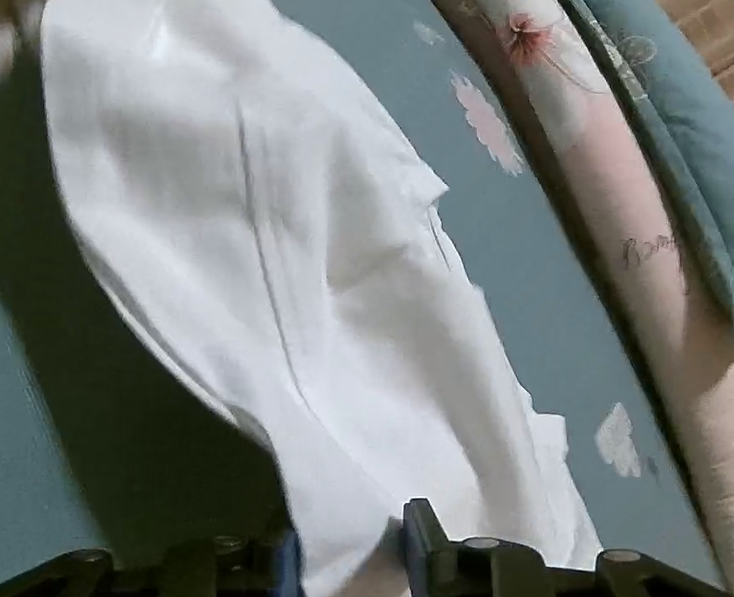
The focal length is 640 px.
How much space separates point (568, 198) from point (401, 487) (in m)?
0.74

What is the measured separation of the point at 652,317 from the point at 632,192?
0.526 ft

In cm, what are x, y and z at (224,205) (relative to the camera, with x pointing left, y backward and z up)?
(3.4, -15.1, 2.3)

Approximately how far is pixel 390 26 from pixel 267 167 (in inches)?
21.20

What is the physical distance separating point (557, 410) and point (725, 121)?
56.9 centimetres

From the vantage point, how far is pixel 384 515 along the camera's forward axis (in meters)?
0.14

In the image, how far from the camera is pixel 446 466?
0.17 m

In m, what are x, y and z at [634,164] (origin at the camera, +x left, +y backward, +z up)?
(-0.344, -0.762, 0.180)

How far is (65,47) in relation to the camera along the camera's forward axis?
5.42 inches

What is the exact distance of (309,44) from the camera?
1.358 feet

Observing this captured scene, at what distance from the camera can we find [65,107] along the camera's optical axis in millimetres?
138

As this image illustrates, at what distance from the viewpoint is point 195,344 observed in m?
0.14

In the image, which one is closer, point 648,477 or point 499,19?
point 648,477

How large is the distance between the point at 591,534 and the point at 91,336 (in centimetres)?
31.5

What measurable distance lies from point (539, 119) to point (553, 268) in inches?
10.88

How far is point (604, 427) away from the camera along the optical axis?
53.1cm

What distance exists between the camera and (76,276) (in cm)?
18.3

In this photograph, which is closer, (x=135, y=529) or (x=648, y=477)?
(x=135, y=529)

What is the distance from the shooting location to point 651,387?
0.80m

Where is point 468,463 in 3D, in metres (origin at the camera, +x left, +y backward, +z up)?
(-0.029, -0.173, -0.046)

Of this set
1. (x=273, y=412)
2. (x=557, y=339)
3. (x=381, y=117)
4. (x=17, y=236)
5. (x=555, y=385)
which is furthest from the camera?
(x=557, y=339)

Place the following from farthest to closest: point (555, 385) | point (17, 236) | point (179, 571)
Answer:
point (555, 385)
point (17, 236)
point (179, 571)

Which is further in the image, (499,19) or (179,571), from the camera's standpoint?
(499,19)
